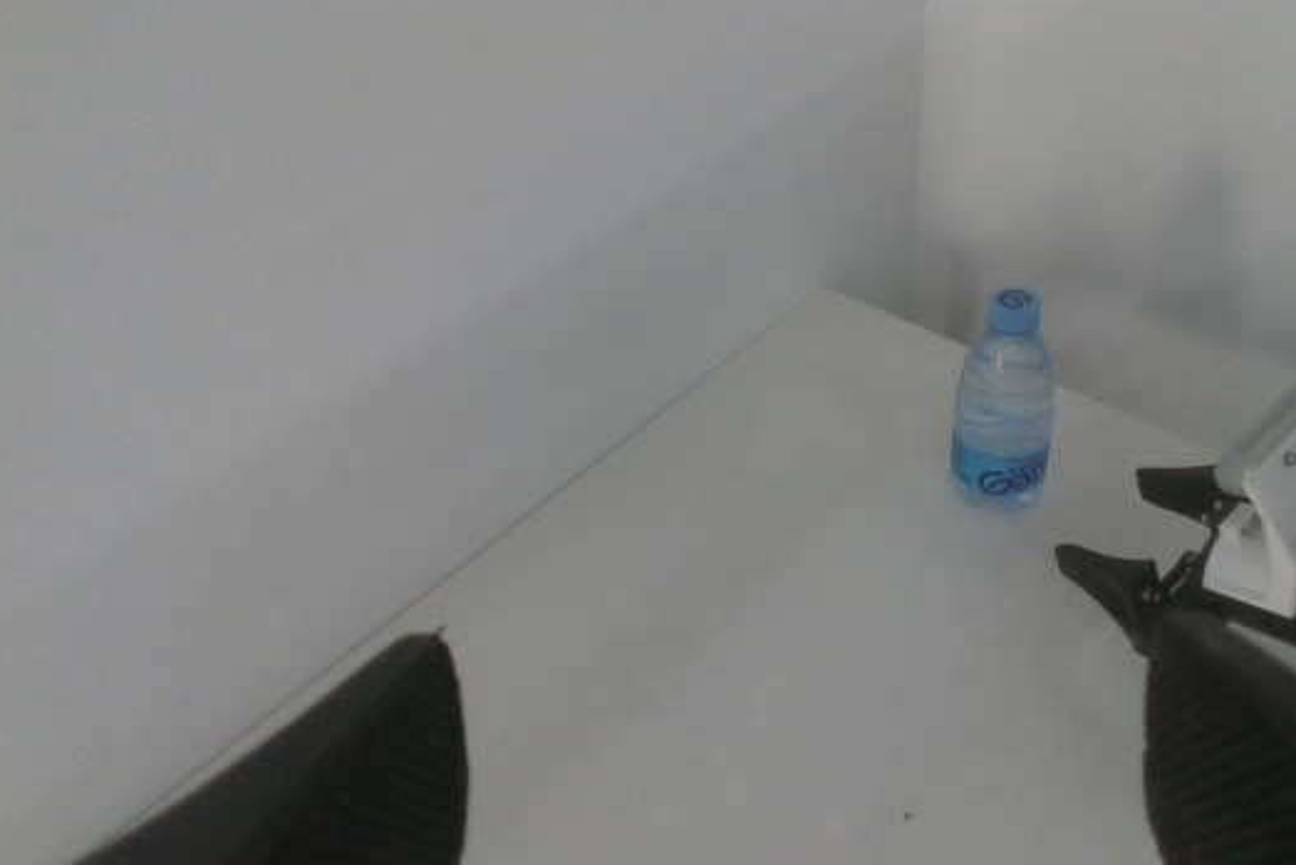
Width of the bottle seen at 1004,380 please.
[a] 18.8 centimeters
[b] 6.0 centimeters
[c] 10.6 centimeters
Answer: [b] 6.0 centimeters
